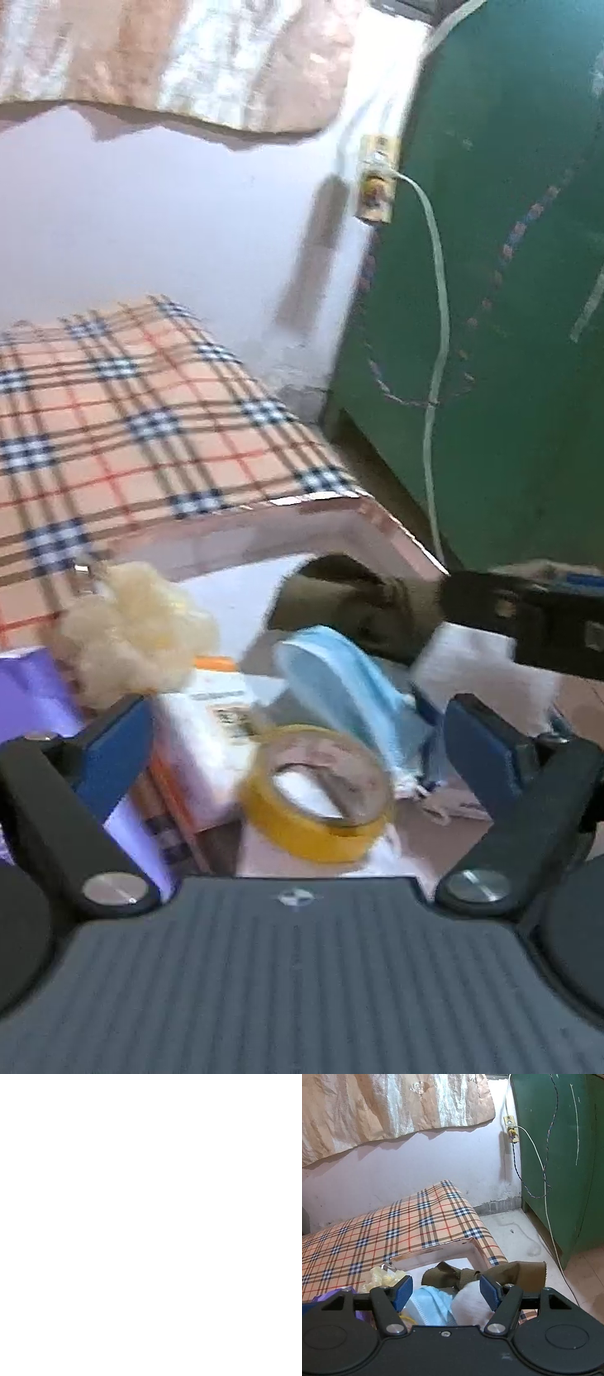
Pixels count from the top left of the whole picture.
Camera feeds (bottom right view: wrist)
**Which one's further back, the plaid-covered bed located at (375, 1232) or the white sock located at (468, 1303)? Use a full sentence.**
Depth comparison of the plaid-covered bed located at (375, 1232) and the white sock located at (468, 1303): the farther is the plaid-covered bed.

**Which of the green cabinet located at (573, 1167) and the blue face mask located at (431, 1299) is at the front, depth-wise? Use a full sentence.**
Between the green cabinet located at (573, 1167) and the blue face mask located at (431, 1299), the one that comes first in depth is the blue face mask.

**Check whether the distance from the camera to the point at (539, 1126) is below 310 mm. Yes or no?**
No

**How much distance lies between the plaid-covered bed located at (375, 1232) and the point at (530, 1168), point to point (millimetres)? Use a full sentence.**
The point at (530, 1168) lies at a distance from the plaid-covered bed located at (375, 1232) of about 855 mm.

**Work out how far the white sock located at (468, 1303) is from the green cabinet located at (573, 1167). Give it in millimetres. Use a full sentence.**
The distance from the white sock located at (468, 1303) to the green cabinet located at (573, 1167) is 621 mm.

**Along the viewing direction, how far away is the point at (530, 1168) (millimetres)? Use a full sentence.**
Relative to the camera, the point at (530, 1168) sits at a depth of 881 mm.

